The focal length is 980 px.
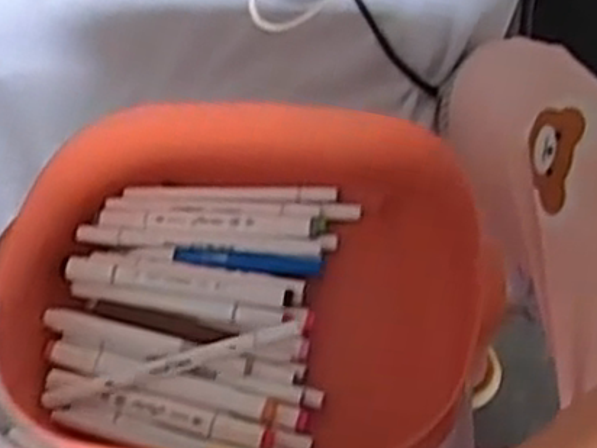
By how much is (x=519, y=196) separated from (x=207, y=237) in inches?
8.08

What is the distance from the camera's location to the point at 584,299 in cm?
60.4

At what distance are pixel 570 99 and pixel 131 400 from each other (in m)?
0.330

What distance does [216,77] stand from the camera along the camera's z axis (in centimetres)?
72.5

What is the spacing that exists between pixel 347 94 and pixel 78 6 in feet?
0.657

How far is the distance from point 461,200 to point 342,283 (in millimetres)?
98

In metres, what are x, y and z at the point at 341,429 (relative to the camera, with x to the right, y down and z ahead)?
(0.027, 0.127, 0.609)

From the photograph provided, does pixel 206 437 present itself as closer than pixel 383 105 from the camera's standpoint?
Yes

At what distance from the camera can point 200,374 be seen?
60.5 cm

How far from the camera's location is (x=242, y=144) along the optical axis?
2.073 feet

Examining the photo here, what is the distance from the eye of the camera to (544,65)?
625mm

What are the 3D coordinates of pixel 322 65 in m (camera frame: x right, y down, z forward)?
(0.017, -0.114, 0.707)

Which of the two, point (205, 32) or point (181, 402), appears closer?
point (181, 402)

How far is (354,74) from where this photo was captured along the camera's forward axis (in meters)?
0.710

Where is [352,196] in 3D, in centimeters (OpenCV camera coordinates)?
(3.7, -1.9, 67.5)

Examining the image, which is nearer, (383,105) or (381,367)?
(381,367)

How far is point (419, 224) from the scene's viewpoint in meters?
0.607

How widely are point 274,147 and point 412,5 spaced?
14.6 centimetres

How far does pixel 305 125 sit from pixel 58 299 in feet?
0.634

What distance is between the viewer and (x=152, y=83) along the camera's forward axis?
2.404ft

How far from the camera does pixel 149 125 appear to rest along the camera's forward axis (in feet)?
2.022
